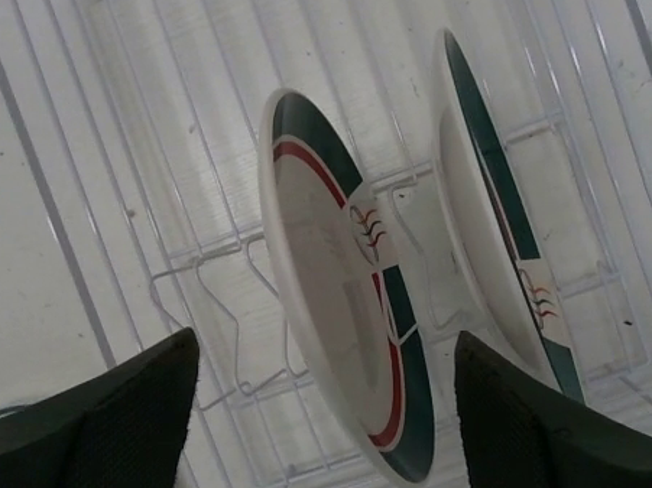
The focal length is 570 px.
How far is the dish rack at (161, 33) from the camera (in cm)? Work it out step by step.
Actual span ≈ 40.2 cm
Edge pixels: (72, 273), (632, 128)
Span in pixels = √((632 − 72)² + (273 − 128)²) = 578 px
Depth = focal length × actual span / span in pixels = 570 × 40.2 / 578 = 39.6 cm
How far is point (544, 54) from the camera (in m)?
0.374
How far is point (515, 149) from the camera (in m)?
0.380
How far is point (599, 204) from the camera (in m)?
0.379
